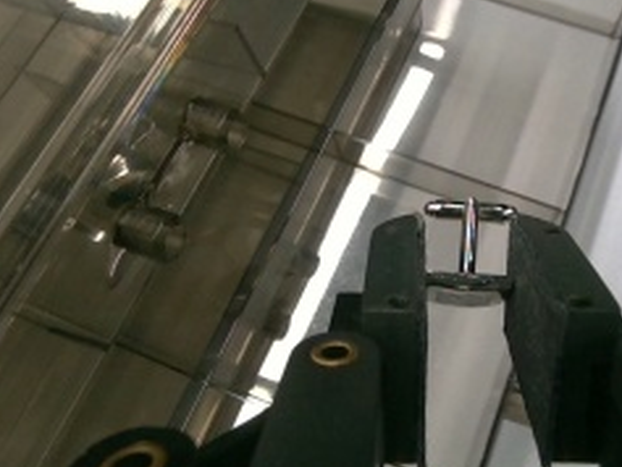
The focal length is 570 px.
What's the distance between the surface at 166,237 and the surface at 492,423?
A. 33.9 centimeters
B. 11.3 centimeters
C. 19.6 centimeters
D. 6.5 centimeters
B.
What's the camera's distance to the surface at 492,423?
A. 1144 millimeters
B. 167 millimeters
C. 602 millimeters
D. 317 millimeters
B.
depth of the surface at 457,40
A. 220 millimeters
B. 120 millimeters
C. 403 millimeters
A.
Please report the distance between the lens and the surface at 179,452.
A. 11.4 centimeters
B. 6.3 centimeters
B.
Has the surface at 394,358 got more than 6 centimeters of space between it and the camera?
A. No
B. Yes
B.
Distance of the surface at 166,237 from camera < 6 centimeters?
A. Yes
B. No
B.
